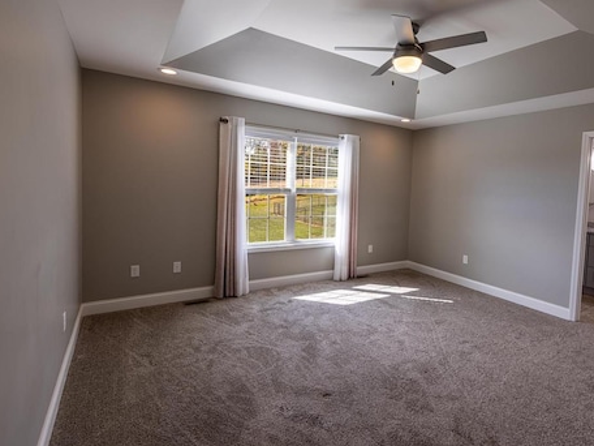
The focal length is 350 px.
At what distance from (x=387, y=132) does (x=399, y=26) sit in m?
2.89

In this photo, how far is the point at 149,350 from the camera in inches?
115

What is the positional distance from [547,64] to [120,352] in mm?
4371

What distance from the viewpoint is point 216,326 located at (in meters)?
3.37

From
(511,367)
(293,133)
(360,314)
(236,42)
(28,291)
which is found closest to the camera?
(28,291)

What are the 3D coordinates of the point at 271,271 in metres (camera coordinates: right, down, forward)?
(-0.30, 0.61, 4.52)

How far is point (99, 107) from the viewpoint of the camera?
3426 mm

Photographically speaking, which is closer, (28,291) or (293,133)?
(28,291)

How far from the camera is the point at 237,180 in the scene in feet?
13.2

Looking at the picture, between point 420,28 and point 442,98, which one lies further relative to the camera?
point 442,98

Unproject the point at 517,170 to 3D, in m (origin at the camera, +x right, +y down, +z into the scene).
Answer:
(2.71, -0.65, 3.99)

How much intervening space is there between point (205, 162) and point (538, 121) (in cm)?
385

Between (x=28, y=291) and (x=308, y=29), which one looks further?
(x=308, y=29)

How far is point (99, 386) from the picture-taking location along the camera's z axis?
2.45 metres

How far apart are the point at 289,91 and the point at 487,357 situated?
311 centimetres

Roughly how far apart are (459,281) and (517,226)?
3.73ft

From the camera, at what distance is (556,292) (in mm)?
3664

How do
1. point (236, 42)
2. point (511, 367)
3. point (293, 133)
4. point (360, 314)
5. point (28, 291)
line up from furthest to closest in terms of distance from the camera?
point (293, 133), point (360, 314), point (236, 42), point (511, 367), point (28, 291)

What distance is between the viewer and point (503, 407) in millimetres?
2174

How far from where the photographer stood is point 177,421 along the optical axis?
2130 mm

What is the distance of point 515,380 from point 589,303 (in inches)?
104

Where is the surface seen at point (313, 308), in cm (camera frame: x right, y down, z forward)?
(20, 92, 385)

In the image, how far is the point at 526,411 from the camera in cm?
213
